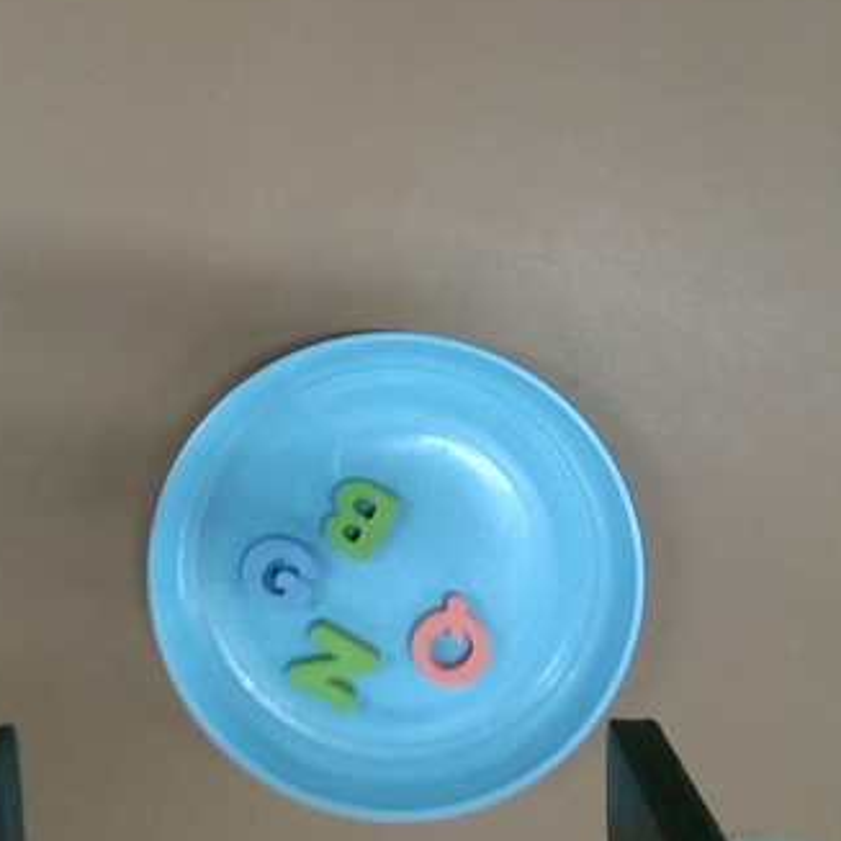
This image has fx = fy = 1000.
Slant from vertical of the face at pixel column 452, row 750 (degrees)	69
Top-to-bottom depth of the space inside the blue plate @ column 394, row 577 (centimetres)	1.9
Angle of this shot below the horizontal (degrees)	84
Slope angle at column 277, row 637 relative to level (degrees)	6
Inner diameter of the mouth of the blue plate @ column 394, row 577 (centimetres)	18.8
